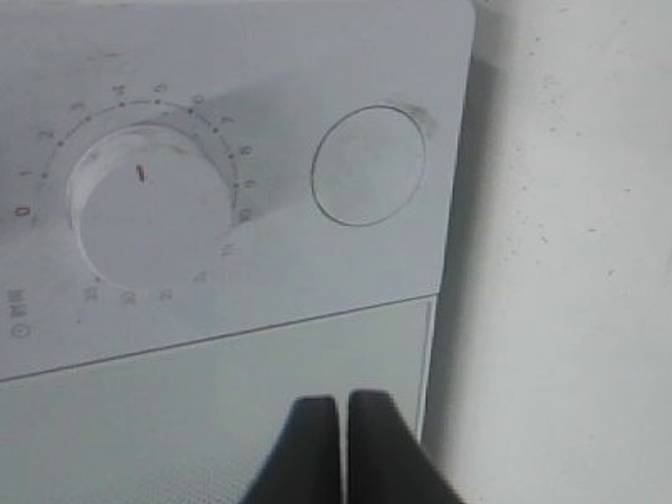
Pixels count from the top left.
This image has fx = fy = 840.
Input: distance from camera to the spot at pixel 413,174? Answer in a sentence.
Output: That's 9.3 inches.
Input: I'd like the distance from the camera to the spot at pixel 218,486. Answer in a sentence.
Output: The camera is 10.4 inches from the spot at pixel 218,486.
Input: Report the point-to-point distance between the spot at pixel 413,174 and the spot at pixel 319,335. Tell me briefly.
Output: About 2.2 inches.
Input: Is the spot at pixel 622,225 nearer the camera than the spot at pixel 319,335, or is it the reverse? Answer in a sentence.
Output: The spot at pixel 622,225 sits closer.
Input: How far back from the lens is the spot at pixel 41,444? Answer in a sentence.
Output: The spot at pixel 41,444 sits about 9.1 inches away.
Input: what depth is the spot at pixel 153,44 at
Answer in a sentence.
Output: The spot at pixel 153,44 sits about 7.5 inches away.
